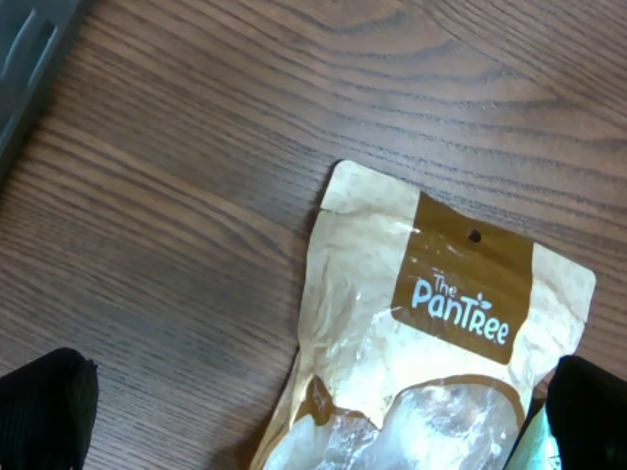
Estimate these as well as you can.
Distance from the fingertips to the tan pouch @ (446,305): fourteen centimetres.
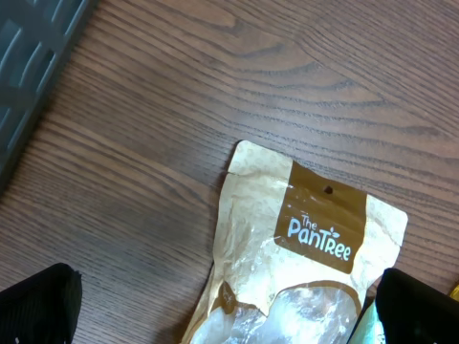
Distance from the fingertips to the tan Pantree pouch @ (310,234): thirteen centimetres.
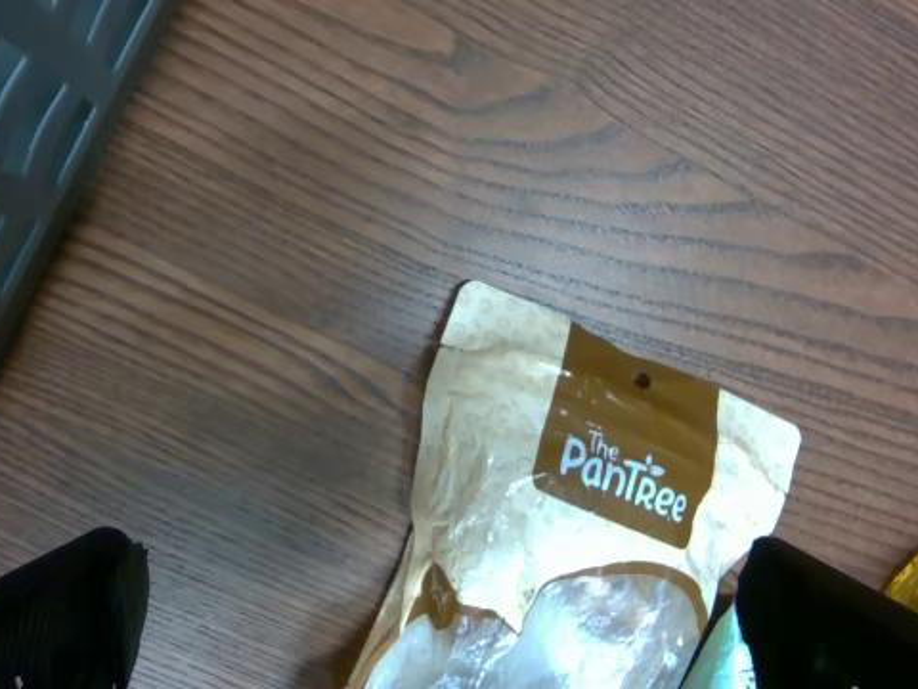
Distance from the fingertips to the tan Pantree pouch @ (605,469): thirteen centimetres.
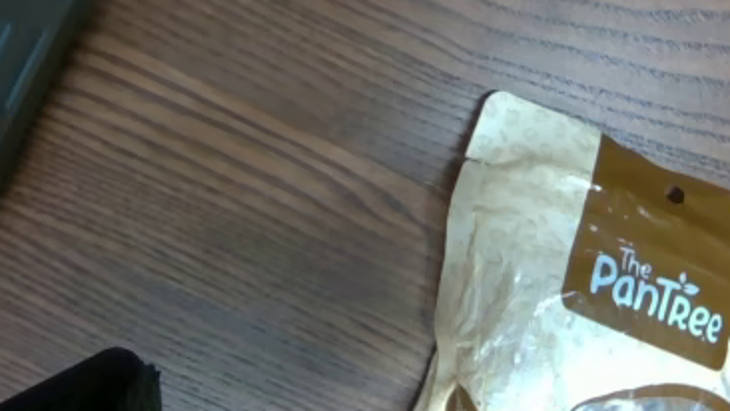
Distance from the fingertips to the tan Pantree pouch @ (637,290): thirteen centimetres.
